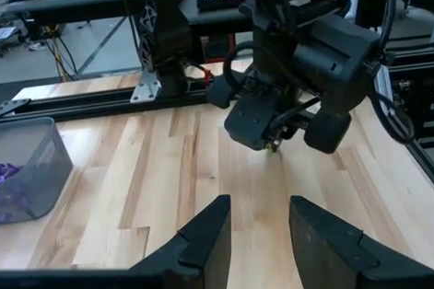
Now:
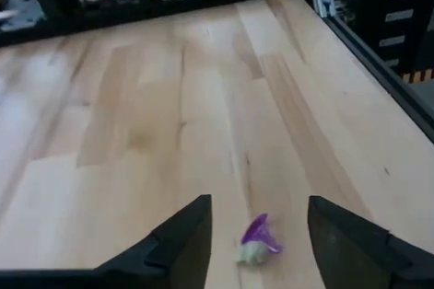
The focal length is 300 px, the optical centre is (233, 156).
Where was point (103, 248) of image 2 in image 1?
out of view
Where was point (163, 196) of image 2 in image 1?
[290, 261]
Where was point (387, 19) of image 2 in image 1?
[432, 108]
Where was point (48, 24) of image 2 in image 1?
[164, 99]
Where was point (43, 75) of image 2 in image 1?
[169, 145]
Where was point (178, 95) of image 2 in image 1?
[282, 177]
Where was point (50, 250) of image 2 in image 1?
out of view
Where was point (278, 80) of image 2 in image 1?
[357, 173]
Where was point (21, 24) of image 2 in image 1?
[144, 99]
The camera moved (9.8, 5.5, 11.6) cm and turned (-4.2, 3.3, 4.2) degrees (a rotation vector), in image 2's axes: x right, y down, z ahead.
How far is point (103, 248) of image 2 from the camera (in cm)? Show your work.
In image 1: out of view, so can't triangulate
Estimated depth ≈ 18.8 cm
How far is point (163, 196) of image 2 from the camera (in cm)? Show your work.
In image 1: (290, 261)
Lens distortion: small
Corrected for the turn = (290, 261) rotated by (4.2, -3.3, -4.2) degrees = (278, 232)
Parallax in x = 278 − 163 = 115 px
Pixels from centre = 278 − 233 = 45 px
Depth = (focal length × move right − pixels from centre × move ahead) ÷ parallax = (300 × 9.8 − 45 × 11.6) ÷ 115 = (2940 − 522) ÷ 115 = 2418 ÷ 115 = 21.0 cm
